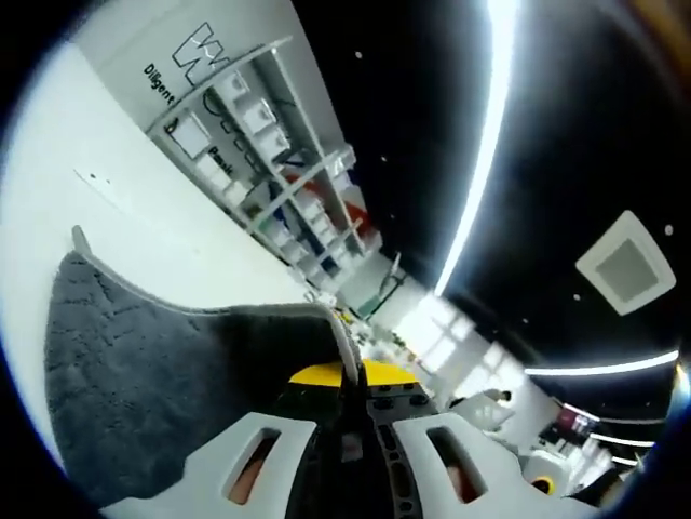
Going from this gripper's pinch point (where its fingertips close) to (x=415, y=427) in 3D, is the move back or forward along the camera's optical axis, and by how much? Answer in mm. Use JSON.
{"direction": "back", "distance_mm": 66}

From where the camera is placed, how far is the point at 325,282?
4.669m

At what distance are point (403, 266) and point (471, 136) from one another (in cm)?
428.5

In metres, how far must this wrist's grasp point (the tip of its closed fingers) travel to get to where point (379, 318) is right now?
5.772

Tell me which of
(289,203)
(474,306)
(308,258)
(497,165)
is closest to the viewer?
(497,165)

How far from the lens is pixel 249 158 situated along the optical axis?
2.295 meters

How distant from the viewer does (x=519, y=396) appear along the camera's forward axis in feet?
15.000

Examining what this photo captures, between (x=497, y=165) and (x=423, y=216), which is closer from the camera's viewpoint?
(x=497, y=165)

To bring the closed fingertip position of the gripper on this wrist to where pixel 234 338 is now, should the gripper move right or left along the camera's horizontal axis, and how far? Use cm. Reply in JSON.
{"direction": "left", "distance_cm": 8.7}

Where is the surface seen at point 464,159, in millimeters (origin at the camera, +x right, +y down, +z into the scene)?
(1447, -1257, 2451)

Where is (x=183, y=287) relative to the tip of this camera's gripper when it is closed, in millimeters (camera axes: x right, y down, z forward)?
(-200, -17, 99)

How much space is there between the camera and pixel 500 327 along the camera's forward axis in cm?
495.4

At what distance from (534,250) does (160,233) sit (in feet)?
12.563

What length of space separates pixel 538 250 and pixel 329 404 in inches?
146.08

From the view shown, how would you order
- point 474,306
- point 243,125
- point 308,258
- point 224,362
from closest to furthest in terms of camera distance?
point 224,362
point 243,125
point 308,258
point 474,306

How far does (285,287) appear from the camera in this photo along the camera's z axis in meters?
0.833

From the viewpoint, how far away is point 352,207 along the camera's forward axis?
14.949 ft

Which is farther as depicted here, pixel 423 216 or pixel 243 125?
pixel 423 216

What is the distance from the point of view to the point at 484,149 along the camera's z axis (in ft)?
5.181

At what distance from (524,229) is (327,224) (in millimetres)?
2917

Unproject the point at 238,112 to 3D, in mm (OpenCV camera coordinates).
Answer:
(-932, -1213, 1460)

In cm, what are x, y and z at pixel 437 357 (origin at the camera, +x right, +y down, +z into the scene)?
(230.4, 257.6, 535.1)

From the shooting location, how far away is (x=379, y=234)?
552.0 cm

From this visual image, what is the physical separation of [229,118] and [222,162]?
0.513 m

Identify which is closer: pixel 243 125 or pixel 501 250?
pixel 243 125

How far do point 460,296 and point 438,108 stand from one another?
4.667 m

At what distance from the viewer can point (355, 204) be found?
461.8 cm
